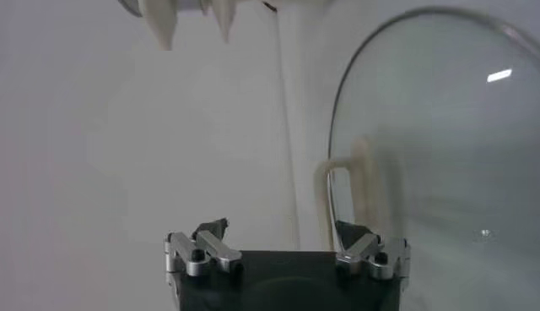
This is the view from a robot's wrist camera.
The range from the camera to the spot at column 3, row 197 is 54.5 centimetres.
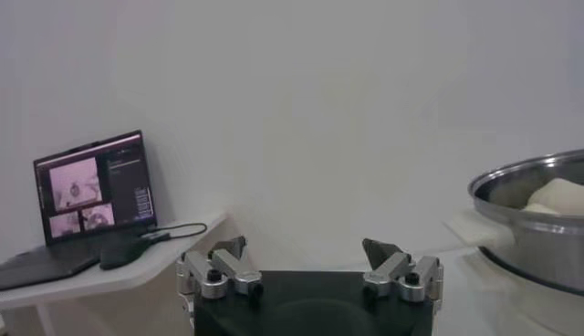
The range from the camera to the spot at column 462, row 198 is 67.3 centimetres.
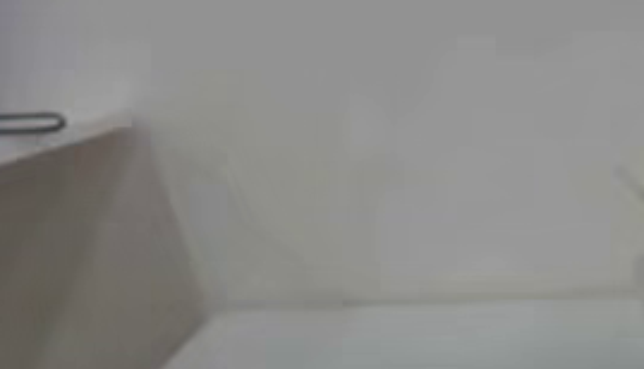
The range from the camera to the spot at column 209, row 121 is 79.9 centimetres.
